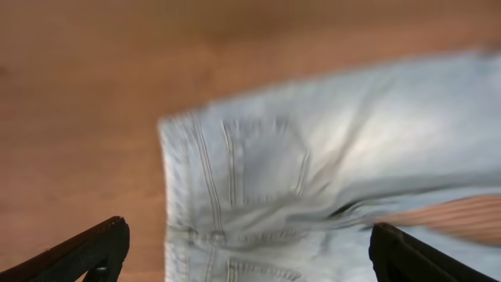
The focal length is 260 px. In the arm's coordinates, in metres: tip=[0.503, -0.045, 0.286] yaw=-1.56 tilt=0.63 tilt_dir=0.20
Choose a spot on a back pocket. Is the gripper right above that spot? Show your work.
Back pocket: pixel (268, 155)
Where the gripper would land: (276, 194)
Gap right in the image ≈ -0.011 m
Gap up in the image ≈ 0.060 m
Image right, in the arm's axes = (cos(yaw), sin(yaw)) = (cos(-1.56), sin(-1.56)) = (0.011, -1.000)
Image up, in the arm's axes = (-sin(yaw), cos(yaw)) = (1.000, 0.011)
Move = gap right × image right + gap up × image up = -0.011 × (0.011, -1.000) + 0.060 × (1.000, 0.011) = (0.060, 0.012) m
Target = tip + move = (0.503, -0.045) + (0.060, 0.012) = (0.563, -0.033) m
Length of the move = √(0.060² + 0.012²) = 0.061 m
Lined up (within 0.02 m)? 0.061 ≥ 0.02, so no
